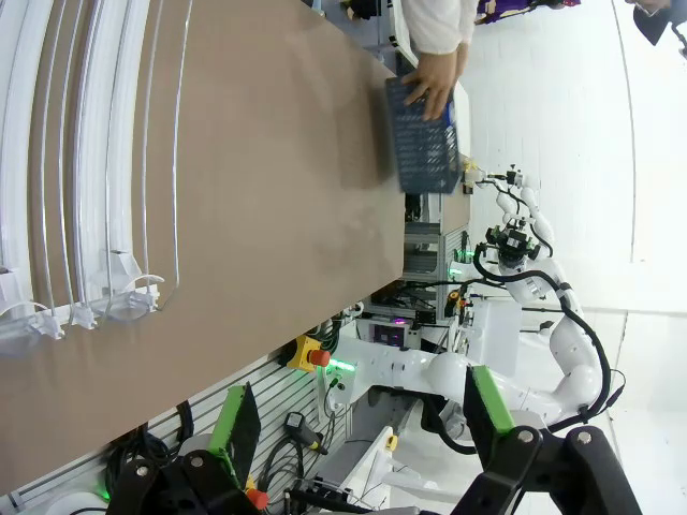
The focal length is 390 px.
Measured from the camera, the basket at pixel (413, 145) is 919 millimeters away.
Between the dispenser at pixel (75, 161) and the basket at pixel (413, 145), the distance is 790 millimeters.
Relative to the camera, the surface at (662, 108) sits at a depth of 2916 millimeters.
The dispenser at pixel (75, 161) appears at a camera distance of 277 millimeters.
The distance from the camera to the surface at (318, 98) is 653 millimeters.
The surface at (72, 262) has a depth from the camera of 290 millimeters.
In this photo, of the surface at (170, 403) and the surface at (359, 235), the one closer to the camera is the surface at (170, 403).
